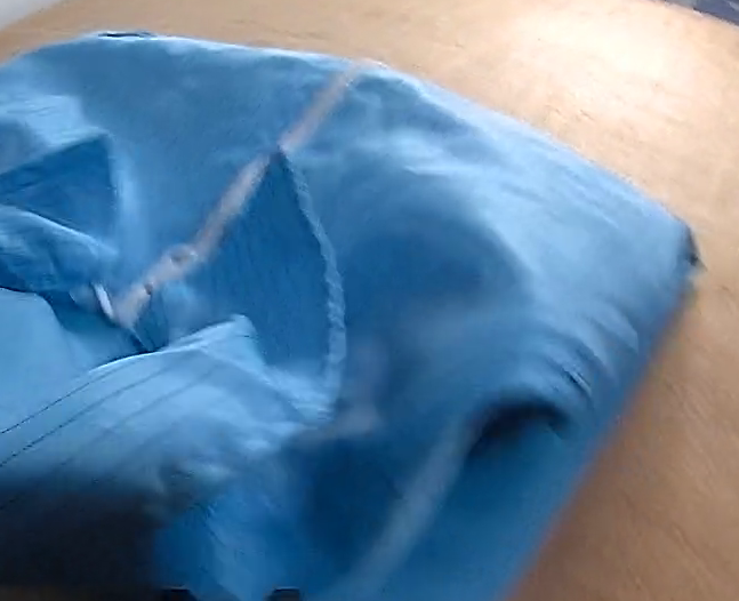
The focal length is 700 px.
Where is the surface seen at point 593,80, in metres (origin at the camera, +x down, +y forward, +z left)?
(-0.175, 0.525, -0.179)

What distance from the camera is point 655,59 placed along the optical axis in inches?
22.40

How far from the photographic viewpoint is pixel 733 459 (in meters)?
0.266

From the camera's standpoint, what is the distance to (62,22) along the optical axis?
0.570 m

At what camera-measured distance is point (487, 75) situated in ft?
1.701

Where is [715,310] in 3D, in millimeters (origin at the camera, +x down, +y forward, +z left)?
(-2, 334, -176)

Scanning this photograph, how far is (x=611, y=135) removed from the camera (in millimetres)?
461

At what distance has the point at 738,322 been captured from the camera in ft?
1.073

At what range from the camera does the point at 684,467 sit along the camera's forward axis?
264 millimetres

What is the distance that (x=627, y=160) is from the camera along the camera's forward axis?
437 millimetres

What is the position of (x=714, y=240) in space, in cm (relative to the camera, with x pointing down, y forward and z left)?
(-4.1, 37.7, -19.9)

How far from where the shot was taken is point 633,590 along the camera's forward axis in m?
0.225
